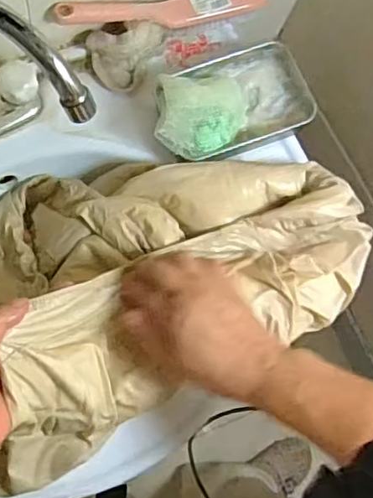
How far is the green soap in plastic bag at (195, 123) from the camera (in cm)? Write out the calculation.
Edge pixels: (157, 119), (247, 119)
Actual span ≈ 8.9 cm
Span in the image = 247 - 157 = 90 px
Focal length ≈ 570 px
Distance from the camera = focal length · actual span / span in the image = 570 · 8.9 / 90 = 56.4 cm
